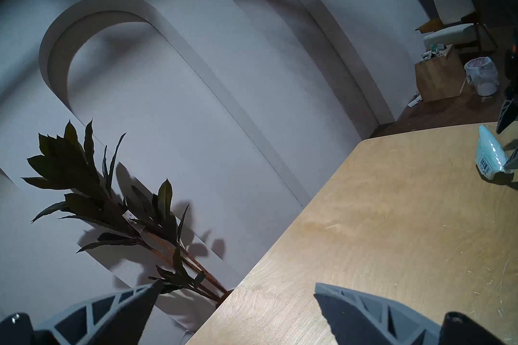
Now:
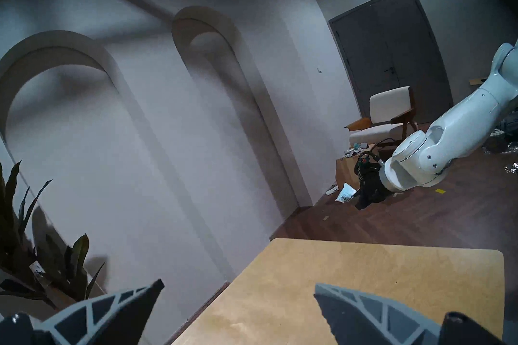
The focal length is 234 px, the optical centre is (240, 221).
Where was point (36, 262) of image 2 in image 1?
[128, 211]
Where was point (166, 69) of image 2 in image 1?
[208, 2]
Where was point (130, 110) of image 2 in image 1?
[182, 52]
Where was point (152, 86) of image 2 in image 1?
[198, 22]
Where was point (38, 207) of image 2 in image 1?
[119, 163]
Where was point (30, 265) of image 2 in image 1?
[122, 214]
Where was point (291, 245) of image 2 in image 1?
[383, 143]
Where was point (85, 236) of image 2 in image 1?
[167, 182]
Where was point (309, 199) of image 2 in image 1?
[390, 114]
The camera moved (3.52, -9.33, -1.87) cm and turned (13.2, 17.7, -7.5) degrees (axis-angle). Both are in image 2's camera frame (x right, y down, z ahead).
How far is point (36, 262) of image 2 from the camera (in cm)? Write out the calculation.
Same point in image 1: (128, 211)
Lens distortion: too large to triangulate
Depth ≈ 95.5 cm
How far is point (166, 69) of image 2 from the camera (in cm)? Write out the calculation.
Same point in image 1: (208, 2)
Lens distortion: too large to triangulate
Depth ≈ 152.4 cm
